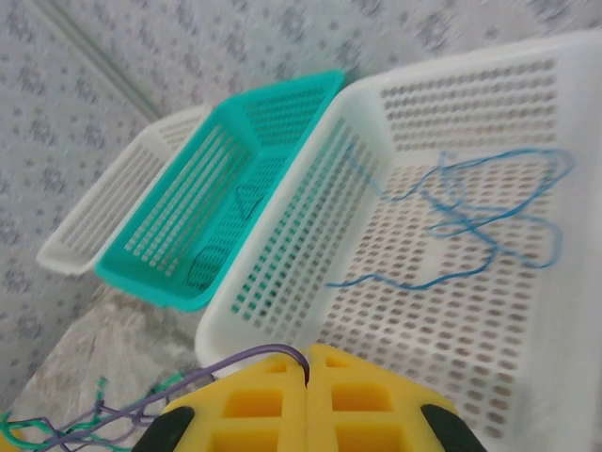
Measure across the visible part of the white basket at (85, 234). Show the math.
Actual size ≈ 35.7 cm
Edges: (56, 270), (176, 113)
Size in pixels = sqrt((176 - 56)^2 + (270 - 113)^2) = 198 px
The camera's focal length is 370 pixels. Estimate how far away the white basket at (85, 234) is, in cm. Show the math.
Depth = focal length * actual size / size in pixels = 370 * 35.7 / 198 = 66.7 cm
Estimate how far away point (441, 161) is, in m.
0.416
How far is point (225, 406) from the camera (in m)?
0.069
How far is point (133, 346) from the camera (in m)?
0.513
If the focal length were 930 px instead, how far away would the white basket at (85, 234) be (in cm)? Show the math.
Depth = focal length * actual size / size in pixels = 930 * 35.7 / 198 = 167.7 cm
